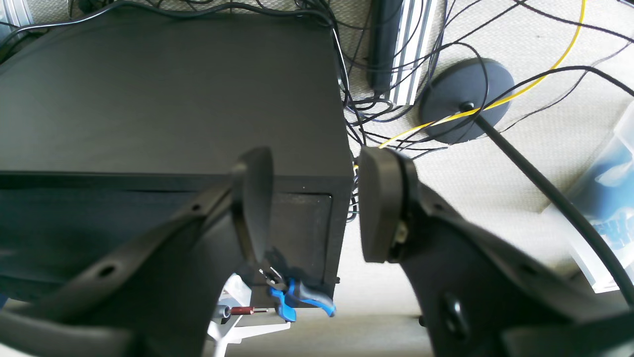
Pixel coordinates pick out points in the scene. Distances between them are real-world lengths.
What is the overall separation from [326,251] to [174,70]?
10.41 inches

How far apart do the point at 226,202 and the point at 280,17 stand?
0.513 metres

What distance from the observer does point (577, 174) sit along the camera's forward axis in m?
0.855

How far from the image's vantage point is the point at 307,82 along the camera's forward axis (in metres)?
0.295

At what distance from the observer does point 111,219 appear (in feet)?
0.713

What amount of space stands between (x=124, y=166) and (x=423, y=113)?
0.625 metres

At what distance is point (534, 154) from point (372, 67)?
61.3cm

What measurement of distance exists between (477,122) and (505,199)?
0.489 m

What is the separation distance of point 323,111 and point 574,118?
0.839 meters

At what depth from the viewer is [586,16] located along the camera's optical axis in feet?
1.838

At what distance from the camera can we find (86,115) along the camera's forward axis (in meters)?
0.233

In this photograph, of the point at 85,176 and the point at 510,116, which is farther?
the point at 510,116

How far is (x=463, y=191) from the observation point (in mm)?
904

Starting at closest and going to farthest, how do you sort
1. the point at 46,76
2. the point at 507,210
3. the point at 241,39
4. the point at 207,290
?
the point at 207,290 < the point at 46,76 < the point at 241,39 < the point at 507,210

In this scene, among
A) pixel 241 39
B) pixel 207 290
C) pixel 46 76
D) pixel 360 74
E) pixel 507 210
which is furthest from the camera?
pixel 507 210

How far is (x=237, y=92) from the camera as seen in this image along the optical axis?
274mm

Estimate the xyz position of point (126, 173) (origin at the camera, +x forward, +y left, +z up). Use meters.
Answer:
(0.186, 0.136, 0.005)

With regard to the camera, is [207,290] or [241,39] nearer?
[207,290]

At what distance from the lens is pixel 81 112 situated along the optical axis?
0.236m

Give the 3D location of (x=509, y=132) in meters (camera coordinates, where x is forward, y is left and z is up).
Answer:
(0.761, -0.534, 0.137)

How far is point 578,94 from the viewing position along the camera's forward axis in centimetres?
67.9

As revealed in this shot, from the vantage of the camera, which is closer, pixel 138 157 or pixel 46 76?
pixel 138 157

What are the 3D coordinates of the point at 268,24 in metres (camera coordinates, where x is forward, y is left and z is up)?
(0.458, 0.092, 0.267)
